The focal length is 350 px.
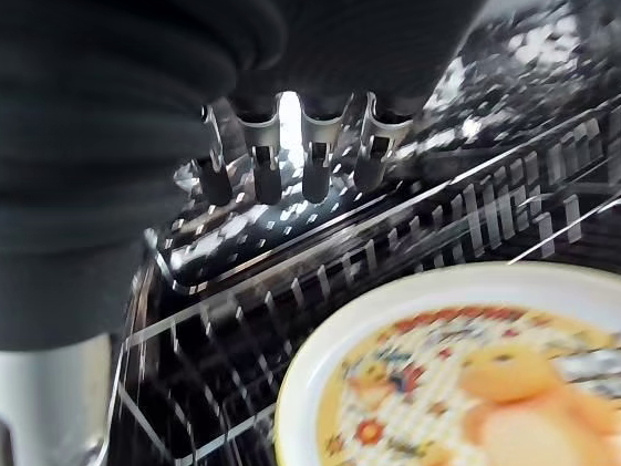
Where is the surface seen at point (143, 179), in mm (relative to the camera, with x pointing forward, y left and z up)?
(63, 31, 10)

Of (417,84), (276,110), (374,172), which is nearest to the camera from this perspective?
(417,84)

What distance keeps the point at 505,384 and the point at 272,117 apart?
185 mm

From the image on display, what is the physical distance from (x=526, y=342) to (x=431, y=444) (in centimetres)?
8.2

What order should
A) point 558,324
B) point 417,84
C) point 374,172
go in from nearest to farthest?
point 417,84 → point 374,172 → point 558,324

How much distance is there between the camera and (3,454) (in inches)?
3.26

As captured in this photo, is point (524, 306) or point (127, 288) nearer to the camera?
point (127, 288)

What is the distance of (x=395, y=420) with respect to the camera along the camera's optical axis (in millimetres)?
192

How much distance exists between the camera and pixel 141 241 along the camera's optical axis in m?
0.073

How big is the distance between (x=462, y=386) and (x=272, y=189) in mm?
152

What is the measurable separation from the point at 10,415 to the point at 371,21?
114 millimetres

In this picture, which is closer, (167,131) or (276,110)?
(167,131)

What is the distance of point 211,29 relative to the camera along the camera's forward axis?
5.6 cm

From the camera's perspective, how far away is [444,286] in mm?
228

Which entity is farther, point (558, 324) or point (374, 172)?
point (558, 324)

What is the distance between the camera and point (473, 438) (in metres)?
0.179

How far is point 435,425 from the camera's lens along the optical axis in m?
0.187

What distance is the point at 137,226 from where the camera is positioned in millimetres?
67

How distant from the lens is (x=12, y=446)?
81mm

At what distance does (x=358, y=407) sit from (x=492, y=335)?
0.091 m

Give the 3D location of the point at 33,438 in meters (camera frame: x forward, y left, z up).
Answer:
(0.080, 0.068, -0.051)

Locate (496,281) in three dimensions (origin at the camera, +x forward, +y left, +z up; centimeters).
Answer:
(22.7, -11.7, -3.1)
